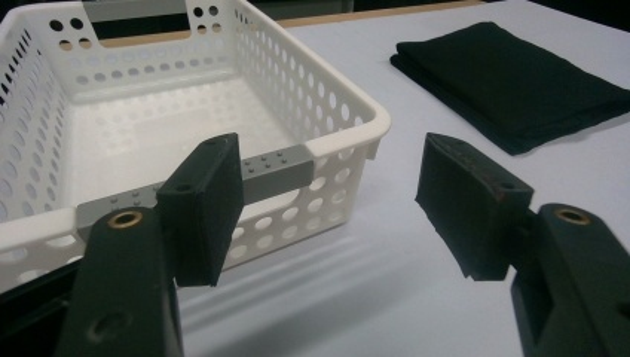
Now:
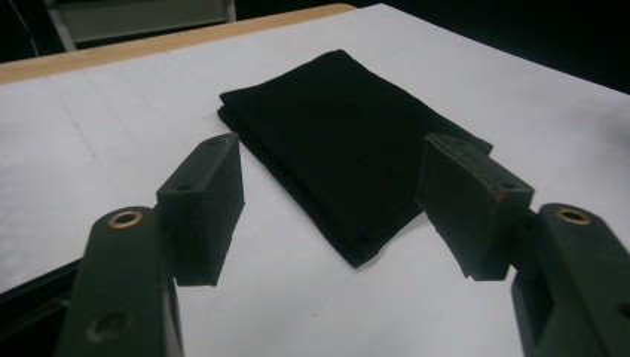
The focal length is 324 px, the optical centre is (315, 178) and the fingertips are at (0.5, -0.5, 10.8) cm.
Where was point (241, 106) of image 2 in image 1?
[414, 51]
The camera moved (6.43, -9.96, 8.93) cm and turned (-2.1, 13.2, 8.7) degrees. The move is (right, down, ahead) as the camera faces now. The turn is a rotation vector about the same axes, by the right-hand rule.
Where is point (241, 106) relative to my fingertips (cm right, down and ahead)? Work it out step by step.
Match in image 1: (414, 51)
Lens distortion: small
With the camera's turn undone = (414, 51) rotated by (2.1, -13.2, -8.7) degrees = (317, 34)
Disparity in x = 317 − 241 = 76 px
Pixels from centre = 317 − 315 = 2 px
Depth = (focal length × move right − pixels from centre × move ahead) / disparity = (324 × 6.43 − 2 × 8.93) / 76 = (2083.32 − 17.86) / 76 = 2065.46 / 76 = 27.2 cm
Right of the camera = (x − centre x) × depth / focal length = (241 − 315) × 27.2 / 324 = -6.2 cm
Down from the camera = (y − centre y) × depth / focal length = (106 − 178) × 27.2 / 324 = -6.0 cm
From the fingertips = (right, down, depth) − fingertips = (-6.2, -6.0, 27.2) − (0.5, -0.5, 10.8) = (-6.7, -5.5, 16.4) cm
Between the fingers? no
